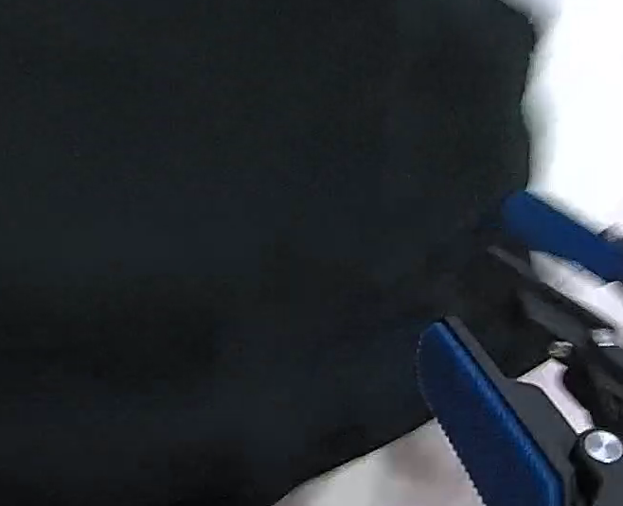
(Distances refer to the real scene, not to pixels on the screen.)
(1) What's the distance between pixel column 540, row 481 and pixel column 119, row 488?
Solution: About 6.2 inches
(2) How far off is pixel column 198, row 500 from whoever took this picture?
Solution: About 8.3 inches
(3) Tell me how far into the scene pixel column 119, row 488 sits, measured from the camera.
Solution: About 7.3 inches
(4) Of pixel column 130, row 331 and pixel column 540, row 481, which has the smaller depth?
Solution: Pixel column 540, row 481
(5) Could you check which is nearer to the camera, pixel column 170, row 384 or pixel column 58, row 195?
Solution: Pixel column 58, row 195
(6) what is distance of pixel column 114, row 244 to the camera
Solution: About 7.2 inches
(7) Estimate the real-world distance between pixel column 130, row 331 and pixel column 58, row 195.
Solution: About 2.1 inches
